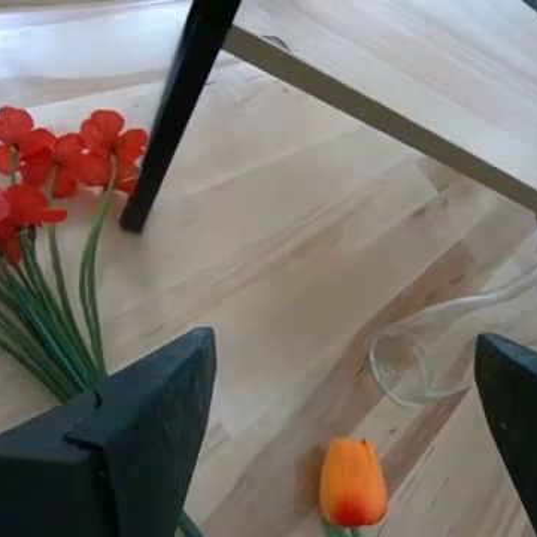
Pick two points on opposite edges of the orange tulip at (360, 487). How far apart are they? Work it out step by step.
Real span ≈ 3.6 cm
Endpoints: (318, 487), (387, 487)
Span in pixels = 387 - 318 = 69 px
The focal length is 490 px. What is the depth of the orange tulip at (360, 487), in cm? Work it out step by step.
Distance = focal length × real span / span in pixels = 490 × 3.6 / 69 = 25.6 cm
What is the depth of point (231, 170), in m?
0.338
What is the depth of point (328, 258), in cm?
34.8
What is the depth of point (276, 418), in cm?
27.7
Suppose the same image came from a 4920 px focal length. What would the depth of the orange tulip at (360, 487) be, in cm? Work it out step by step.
Distance = focal length × real span / span in pixels = 4920 × 3.6 / 69 = 256.7 cm
